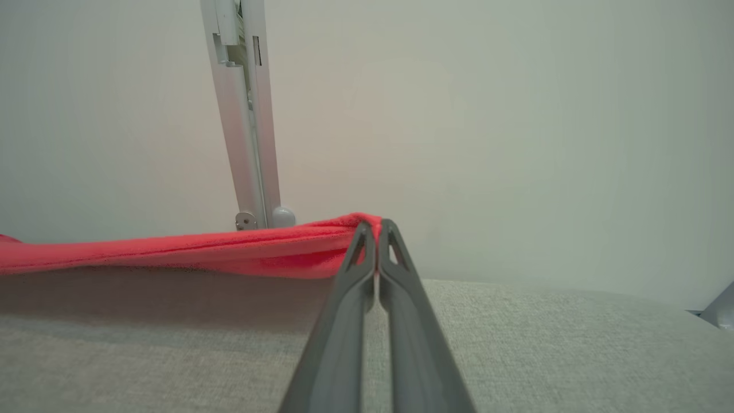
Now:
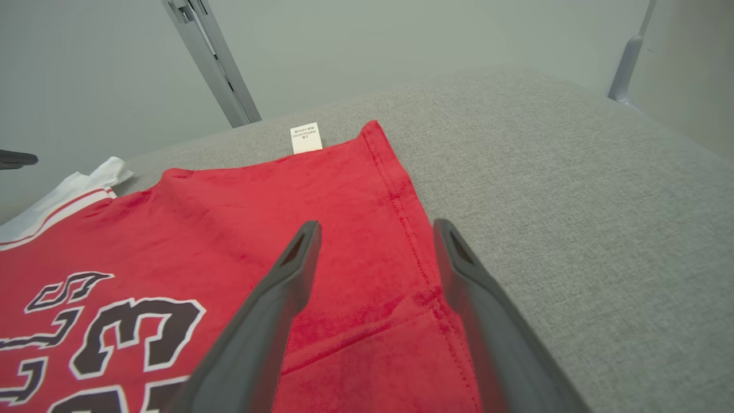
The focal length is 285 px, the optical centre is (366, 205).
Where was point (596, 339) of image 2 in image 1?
out of view
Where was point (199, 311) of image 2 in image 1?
out of view
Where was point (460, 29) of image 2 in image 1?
[572, 187]
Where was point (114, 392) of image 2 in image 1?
out of view
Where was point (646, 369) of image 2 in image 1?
out of view
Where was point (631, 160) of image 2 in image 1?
out of view
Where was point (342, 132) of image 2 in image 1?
out of view
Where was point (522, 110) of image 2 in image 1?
out of view
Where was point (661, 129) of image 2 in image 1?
out of view
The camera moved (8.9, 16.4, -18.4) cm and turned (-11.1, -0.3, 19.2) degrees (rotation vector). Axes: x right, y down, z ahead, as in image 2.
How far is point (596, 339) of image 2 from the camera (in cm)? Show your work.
Match in image 1: out of view, so can't triangulate
Depth ≈ 12.6 cm
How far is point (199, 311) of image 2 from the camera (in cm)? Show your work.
Match in image 1: out of view, so can't triangulate
Depth ≈ 16.0 cm
